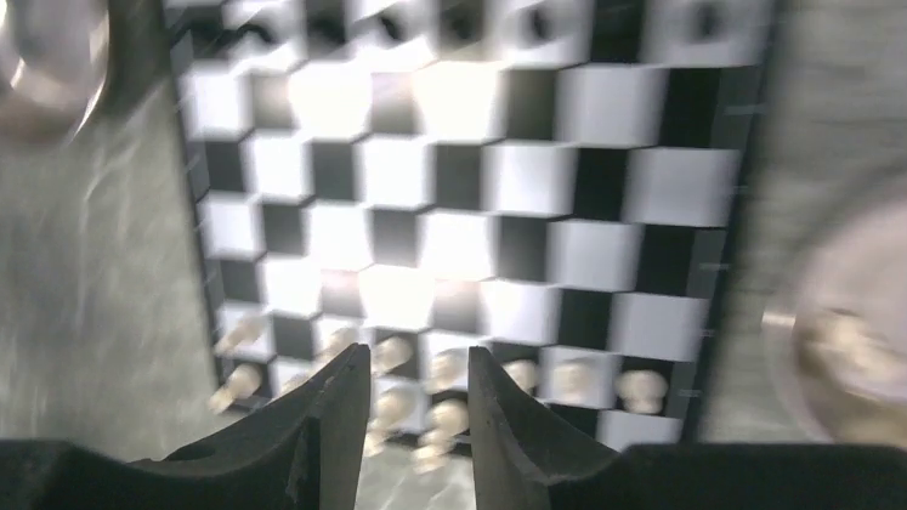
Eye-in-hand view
1. Which way along the image's horizontal axis does the white pawn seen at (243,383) need to go to meet the small round shiny steel bowl seen at (10,55)? Reply with left or right.
left
2. To get the small round shiny steel bowl seen at (10,55) onto the white pawn, is the required image direction down or up?
down
3. Would a 20 in advance of the gripper push its fingertips past the spot where they're even with the small round shiny steel bowl seen at (10,55)?
yes
